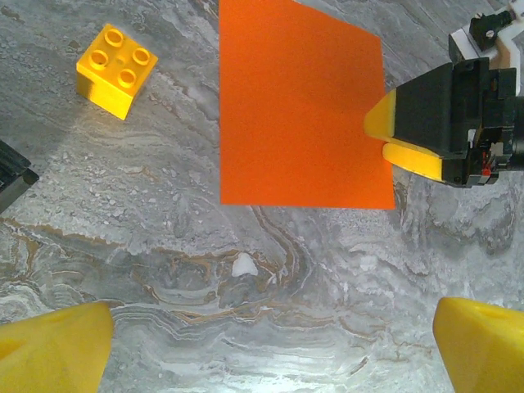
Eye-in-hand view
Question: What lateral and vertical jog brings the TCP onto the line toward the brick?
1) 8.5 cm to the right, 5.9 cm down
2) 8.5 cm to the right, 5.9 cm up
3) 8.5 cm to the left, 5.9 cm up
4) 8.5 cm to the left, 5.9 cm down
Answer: 3

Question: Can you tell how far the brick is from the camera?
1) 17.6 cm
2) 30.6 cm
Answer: 1

